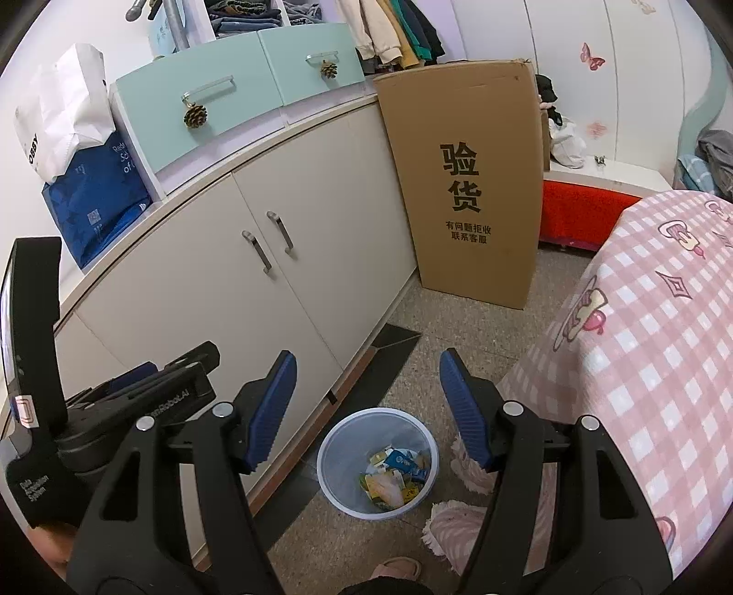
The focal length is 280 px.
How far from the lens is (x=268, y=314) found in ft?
1.95

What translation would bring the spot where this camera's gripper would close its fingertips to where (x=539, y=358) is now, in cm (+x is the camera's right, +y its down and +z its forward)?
(12.2, 1.9, 4.2)

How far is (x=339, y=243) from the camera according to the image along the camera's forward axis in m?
0.74

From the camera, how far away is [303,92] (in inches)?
24.59

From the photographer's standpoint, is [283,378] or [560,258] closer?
[283,378]

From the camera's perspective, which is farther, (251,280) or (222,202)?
(251,280)

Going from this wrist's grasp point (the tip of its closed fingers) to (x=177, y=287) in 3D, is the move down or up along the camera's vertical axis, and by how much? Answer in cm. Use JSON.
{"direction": "up", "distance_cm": 2.5}

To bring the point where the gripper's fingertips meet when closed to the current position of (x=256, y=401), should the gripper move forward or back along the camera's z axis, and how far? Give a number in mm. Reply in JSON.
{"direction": "back", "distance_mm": 49}

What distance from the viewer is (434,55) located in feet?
2.60

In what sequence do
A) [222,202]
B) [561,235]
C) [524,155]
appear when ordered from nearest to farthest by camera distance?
[222,202] < [524,155] < [561,235]

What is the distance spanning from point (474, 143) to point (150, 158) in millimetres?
763

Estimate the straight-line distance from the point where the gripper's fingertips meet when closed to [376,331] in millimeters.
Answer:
899

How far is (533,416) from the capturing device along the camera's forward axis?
0.222 ft

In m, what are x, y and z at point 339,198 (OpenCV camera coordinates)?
(-0.075, -0.213, 0.703)

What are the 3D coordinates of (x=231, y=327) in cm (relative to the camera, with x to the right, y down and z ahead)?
(-27.7, 9.4, 52.0)

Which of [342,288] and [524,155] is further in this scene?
[342,288]

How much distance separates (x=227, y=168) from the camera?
0.45 m

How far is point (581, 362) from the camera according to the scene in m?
0.10

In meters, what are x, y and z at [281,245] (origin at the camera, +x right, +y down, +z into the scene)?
(-0.187, -0.079, 0.591)

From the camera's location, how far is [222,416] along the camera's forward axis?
69 millimetres

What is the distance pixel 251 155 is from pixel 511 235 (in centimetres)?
73.9

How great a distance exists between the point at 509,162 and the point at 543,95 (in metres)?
0.56

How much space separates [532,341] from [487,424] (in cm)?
93.6

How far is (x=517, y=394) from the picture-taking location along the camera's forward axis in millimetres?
201

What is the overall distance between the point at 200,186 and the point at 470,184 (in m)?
0.69

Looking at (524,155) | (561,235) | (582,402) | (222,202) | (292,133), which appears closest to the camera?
(582,402)

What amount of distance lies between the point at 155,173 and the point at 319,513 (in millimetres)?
941
